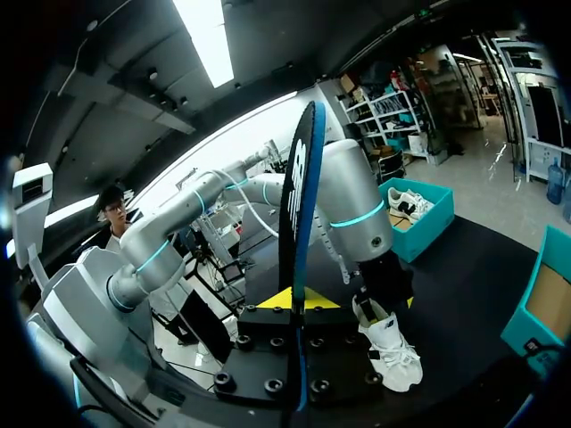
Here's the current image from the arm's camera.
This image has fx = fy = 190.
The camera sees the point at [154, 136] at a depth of 3.35 m.
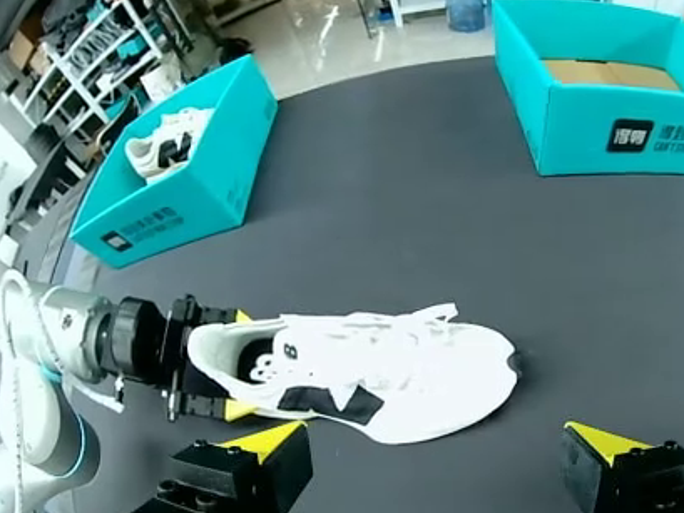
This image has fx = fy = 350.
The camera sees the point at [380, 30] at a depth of 2.40 m.
